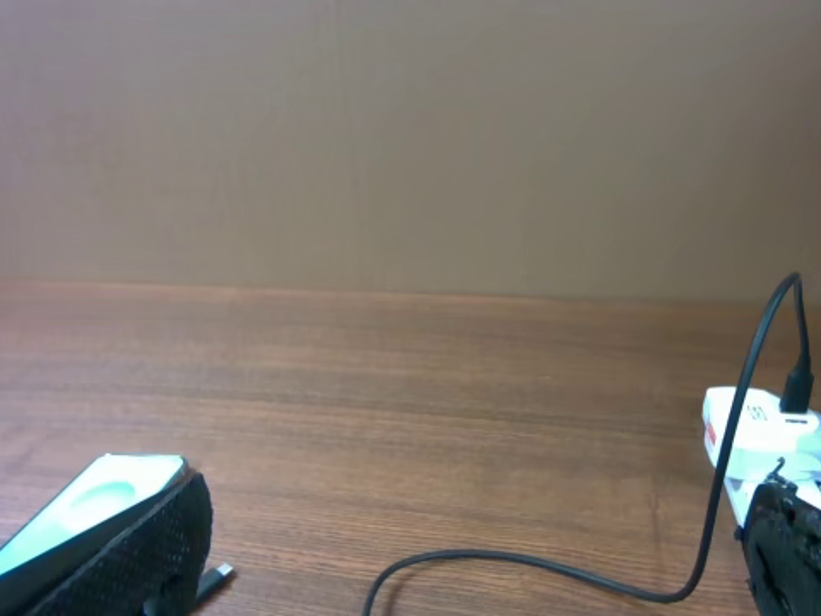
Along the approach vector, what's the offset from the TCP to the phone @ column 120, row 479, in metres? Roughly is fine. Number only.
0.21

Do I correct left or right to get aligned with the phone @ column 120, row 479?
left

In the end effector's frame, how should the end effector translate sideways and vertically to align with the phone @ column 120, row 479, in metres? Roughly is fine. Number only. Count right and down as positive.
(-0.24, 0.19)

